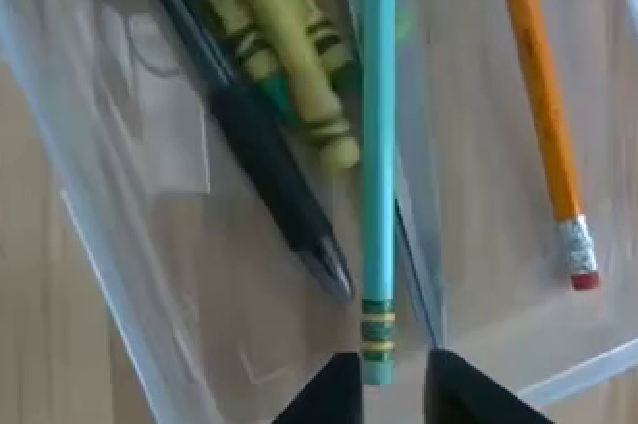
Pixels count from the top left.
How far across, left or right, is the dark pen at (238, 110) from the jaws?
Left: 1.2 inches.
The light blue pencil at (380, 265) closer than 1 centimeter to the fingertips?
No.
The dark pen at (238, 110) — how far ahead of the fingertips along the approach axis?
1.8 inches.
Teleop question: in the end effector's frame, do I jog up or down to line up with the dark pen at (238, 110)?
Up.
